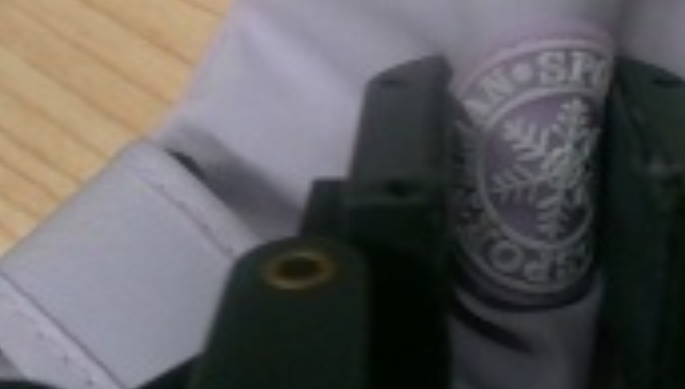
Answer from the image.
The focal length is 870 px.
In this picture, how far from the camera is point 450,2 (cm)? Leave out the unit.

9.6

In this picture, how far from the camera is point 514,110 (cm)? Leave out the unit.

9.1

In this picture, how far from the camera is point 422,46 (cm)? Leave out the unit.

10.0

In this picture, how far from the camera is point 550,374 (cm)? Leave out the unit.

9.3

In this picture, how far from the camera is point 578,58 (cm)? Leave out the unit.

9.0

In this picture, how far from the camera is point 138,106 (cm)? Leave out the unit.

14.7

